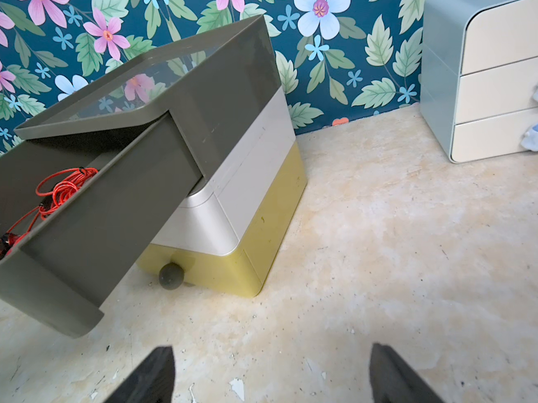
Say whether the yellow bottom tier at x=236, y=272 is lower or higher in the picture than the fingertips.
higher
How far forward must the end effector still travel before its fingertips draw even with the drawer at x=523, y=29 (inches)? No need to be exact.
10
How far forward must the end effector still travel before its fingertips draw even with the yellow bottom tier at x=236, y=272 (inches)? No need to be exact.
6
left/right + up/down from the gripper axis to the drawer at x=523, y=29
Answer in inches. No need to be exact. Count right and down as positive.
[10, -4]
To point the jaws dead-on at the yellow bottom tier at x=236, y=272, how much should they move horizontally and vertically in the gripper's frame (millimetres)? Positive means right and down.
[-30, 96]
